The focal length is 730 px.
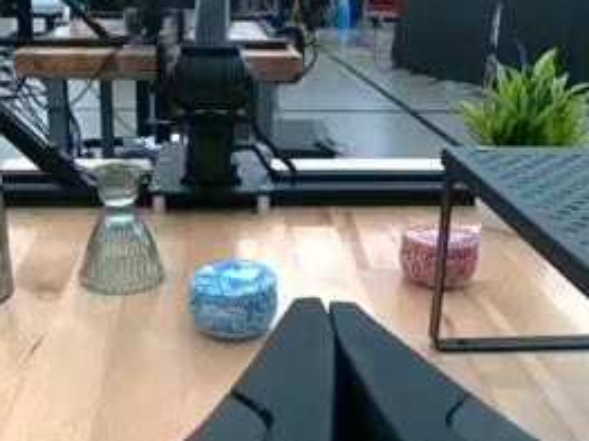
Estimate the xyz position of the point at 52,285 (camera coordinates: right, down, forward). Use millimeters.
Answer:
(-192, 51, 568)

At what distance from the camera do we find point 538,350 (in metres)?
0.503

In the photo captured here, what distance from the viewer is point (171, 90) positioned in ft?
2.366

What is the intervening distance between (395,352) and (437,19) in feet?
15.599

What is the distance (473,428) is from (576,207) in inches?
12.35

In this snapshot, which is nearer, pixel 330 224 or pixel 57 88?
pixel 330 224

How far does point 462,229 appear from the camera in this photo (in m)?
0.607

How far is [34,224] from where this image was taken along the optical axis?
2.284ft

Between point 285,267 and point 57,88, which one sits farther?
point 57,88

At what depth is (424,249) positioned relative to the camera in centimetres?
59.0

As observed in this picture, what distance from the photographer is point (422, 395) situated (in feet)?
0.248

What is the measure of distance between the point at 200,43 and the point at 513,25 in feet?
13.413

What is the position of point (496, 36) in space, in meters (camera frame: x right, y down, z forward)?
(1.216, -1.112, 4.451)

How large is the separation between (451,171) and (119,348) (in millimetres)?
244

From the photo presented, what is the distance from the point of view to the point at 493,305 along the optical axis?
0.564 m

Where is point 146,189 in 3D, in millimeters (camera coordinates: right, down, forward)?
(-156, -33, 761)

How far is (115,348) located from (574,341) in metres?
0.315

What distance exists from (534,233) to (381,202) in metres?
0.454

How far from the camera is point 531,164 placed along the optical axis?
1.431ft

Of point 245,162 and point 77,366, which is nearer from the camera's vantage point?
point 77,366

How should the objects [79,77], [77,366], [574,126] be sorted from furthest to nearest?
[79,77]
[574,126]
[77,366]

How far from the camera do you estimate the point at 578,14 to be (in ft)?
14.038

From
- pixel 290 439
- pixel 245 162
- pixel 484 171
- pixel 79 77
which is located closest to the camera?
pixel 290 439
